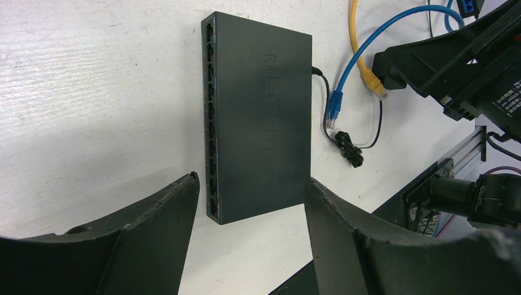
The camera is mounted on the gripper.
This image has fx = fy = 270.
(1) In gripper-forward terms, how far away is the white printed label near (507, 101) from the tips in centimeters? Return JSON.
Solution: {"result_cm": 10.9}
(2) is the gripper right of the white printed label near (507, 101)
Return JSON.
Solution: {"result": false}
